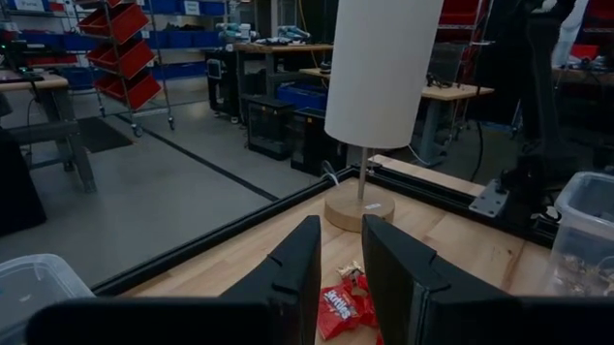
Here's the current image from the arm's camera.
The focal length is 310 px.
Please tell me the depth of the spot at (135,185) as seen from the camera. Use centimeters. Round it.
approx. 254cm
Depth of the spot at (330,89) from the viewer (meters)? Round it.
approx. 0.53m
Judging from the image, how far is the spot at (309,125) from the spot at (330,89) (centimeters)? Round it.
approx. 216cm
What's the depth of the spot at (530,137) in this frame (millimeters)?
approx. 547mm
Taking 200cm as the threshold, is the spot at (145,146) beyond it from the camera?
yes
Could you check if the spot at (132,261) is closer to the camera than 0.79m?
no
